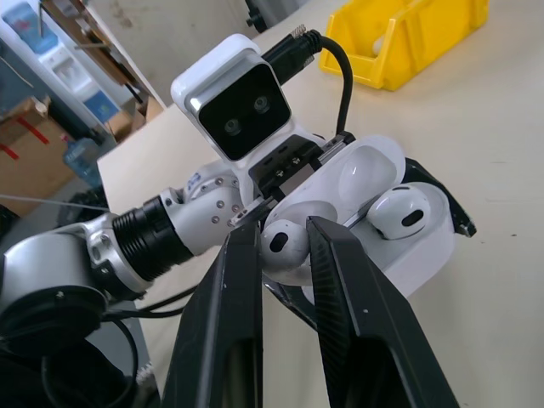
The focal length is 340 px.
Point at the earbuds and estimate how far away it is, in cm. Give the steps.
Position in the image: (399, 212)
Endpoints: (379, 232), (423, 193)
Size in the image = sqrt((423 - 379)^2 + (232 - 193)^2) = 59 px
True size: about 1.9 cm
Distance from the camera = focal length * true size / size in the image = 340 * 1.9 / 59 = 10.9 cm
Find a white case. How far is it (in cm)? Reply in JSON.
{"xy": [417, 246], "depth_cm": 11.2}
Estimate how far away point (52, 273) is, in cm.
20.8
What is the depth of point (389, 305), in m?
0.064
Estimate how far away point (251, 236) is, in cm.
8.3
